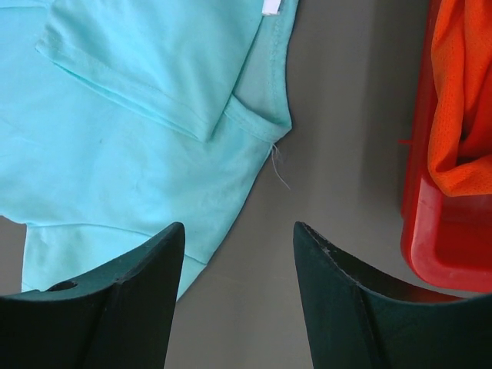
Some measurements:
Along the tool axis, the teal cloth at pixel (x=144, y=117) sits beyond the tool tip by 12.8 cm.
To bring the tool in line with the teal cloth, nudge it left.
